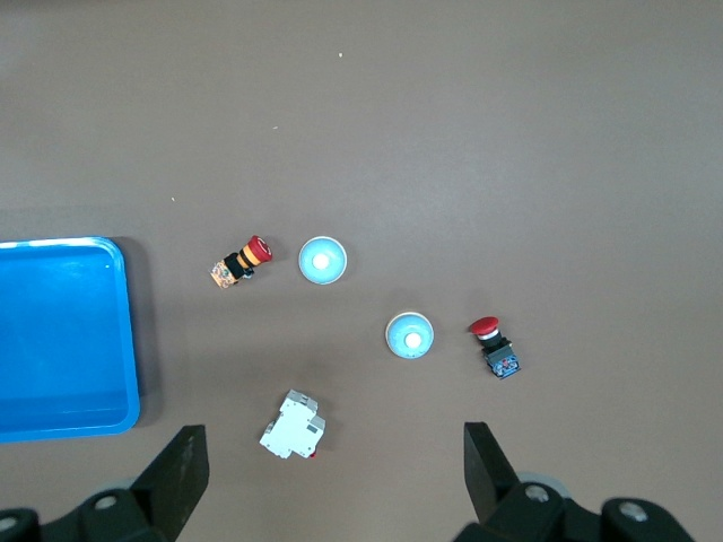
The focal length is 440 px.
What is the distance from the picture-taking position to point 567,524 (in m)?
0.098

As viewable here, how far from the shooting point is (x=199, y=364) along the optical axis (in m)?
0.599

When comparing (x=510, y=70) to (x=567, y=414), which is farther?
(x=567, y=414)

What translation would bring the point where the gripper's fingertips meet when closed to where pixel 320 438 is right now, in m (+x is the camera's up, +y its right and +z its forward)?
(-0.172, -0.051, 0.446)

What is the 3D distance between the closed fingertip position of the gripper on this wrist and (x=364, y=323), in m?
0.434

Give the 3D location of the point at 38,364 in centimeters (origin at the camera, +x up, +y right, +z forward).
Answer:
(-12.5, -44.6, 59.3)

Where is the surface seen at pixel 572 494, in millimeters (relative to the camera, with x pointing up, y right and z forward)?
(-317, 298, 620)

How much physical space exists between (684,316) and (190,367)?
0.686 m

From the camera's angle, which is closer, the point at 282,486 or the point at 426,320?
the point at 426,320

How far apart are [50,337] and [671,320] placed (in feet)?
2.806

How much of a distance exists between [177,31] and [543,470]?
0.779 m

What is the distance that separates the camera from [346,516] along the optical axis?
62.0 centimetres

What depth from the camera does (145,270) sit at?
1.930ft

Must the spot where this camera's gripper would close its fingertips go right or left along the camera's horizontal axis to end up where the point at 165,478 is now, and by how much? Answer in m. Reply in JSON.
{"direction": "left", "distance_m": 0.043}

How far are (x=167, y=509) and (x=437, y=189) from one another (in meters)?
0.521

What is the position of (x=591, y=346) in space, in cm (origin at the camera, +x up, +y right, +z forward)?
(-10.2, 31.5, 60.3)

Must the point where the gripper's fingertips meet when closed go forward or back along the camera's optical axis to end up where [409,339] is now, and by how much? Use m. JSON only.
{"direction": "forward", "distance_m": 0.401}

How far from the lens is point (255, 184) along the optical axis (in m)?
0.581

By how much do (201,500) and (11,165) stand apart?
1.722 ft

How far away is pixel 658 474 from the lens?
619 millimetres

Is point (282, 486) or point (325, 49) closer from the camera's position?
point (325, 49)

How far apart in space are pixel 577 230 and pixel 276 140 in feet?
1.388

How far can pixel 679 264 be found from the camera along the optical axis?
1.952ft

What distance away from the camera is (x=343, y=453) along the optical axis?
2.007 feet

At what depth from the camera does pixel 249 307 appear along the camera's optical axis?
0.594m
